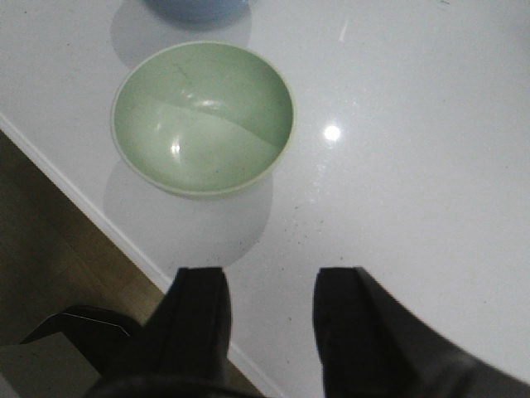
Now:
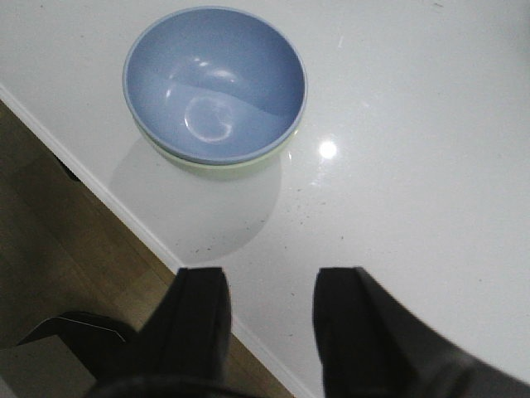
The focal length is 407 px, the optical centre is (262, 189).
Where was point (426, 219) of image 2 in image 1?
[426, 236]
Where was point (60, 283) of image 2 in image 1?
[64, 277]
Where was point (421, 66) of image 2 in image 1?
[423, 71]
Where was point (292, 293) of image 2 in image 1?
[288, 317]
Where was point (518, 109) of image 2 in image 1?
[525, 116]
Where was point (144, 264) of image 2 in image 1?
hidden
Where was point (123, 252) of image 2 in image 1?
hidden
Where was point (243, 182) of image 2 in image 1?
[238, 200]
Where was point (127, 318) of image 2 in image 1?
[132, 312]
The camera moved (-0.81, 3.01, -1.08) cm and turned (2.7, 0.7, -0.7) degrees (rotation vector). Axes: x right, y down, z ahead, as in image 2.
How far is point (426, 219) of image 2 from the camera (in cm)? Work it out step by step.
Match in image 1: (426, 236)
Lens distortion: small
With the camera's turn undone = (426, 236) rotated by (-2.7, -0.7, 0.7) degrees = (421, 257)
Disparity in y = 257 − 219 = 38 px
Pixels from centre = 257 − 189 = 68 px
Depth = (focal length × move down − pixels from centre × move ahead) ÷ disparity = (407 × 3.01 − 68 × (-1.08)) ÷ 38 = (1225.07 − (-73.44)) ÷ 38 = 1298.51 ÷ 38 = 34.2 cm
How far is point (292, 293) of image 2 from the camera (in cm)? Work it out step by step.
Match in image 1: (288, 317)
Lens distortion: small
With the camera's turn undone = (288, 317) rotated by (-2.7, -0.7, 0.7) degrees = (282, 339)
Disparity in y = 339 − 293 = 46 px
Pixels from centre = 339 − 189 = 150 px
Depth = (focal length × move down − pixels from centre × move ahead) ÷ disparity = (407 × 3.01 − 150 × (-1.08)) ÷ 46 = (1225.07 − (-162)) ÷ 46 = 1387.07 ÷ 46 = 30.2 cm
